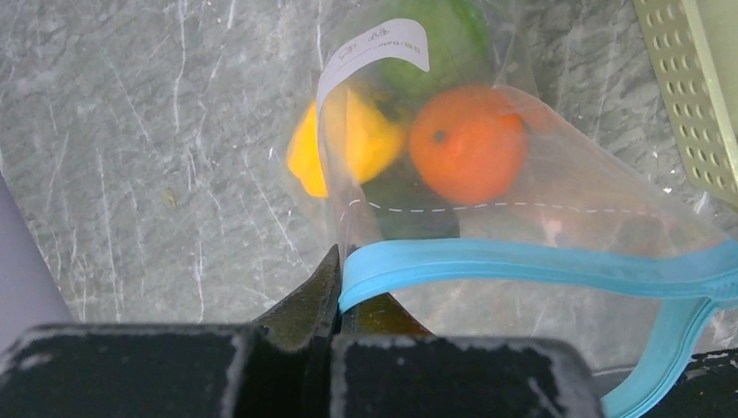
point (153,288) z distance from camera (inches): 16.8
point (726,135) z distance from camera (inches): 8.7
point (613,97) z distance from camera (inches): 11.5
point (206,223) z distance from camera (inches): 15.5
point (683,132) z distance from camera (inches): 10.7
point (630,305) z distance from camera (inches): 12.8
